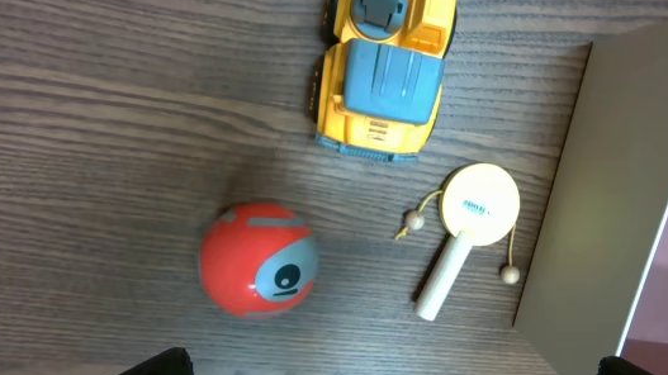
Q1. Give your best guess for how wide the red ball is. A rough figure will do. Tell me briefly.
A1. Width-wise, the red ball comes in at 5 centimeters.

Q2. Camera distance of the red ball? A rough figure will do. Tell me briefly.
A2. The camera is separated from the red ball by 19 centimeters.

